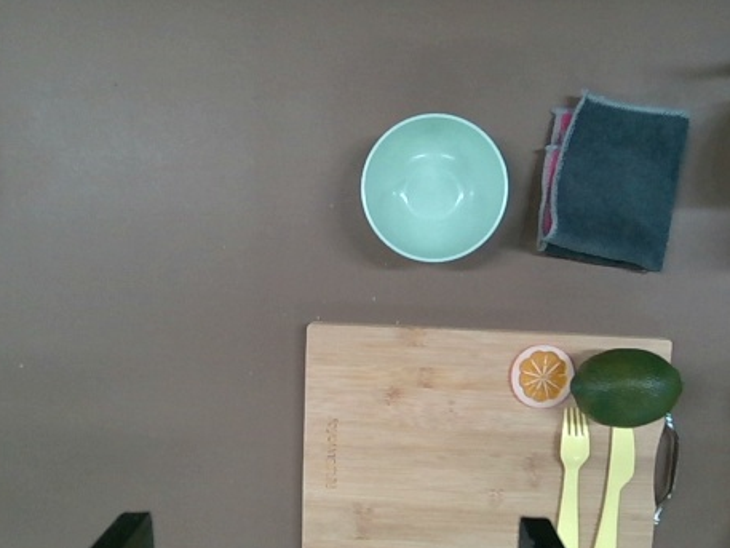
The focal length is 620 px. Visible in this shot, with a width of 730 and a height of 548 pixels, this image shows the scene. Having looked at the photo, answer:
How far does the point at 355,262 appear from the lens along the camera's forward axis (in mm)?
572

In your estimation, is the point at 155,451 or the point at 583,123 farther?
the point at 155,451

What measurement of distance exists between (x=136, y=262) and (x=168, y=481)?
214 mm

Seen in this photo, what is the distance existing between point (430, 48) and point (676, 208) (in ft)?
0.862

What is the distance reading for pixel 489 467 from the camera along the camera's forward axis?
0.560 metres

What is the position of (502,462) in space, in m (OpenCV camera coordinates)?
(0.127, 0.174, 0.559)

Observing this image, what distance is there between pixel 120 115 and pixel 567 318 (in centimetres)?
45.1

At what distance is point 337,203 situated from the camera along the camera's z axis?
57.0 centimetres

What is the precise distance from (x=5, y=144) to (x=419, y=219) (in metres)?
0.392

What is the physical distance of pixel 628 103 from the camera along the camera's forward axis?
0.548m

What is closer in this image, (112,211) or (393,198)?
(393,198)

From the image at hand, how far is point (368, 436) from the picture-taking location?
56.7cm

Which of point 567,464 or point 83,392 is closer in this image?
point 567,464

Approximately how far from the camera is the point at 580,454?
54.5 cm

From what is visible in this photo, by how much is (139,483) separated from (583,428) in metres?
0.426

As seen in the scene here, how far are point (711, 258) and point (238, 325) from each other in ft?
1.437

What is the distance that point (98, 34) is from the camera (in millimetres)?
577

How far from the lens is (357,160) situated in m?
0.567

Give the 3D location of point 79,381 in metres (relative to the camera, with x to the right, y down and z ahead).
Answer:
(-0.275, 0.104, 0.597)

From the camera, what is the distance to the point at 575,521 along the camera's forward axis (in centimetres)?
55.5

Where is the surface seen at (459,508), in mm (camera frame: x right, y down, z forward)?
(88, 220, 566)
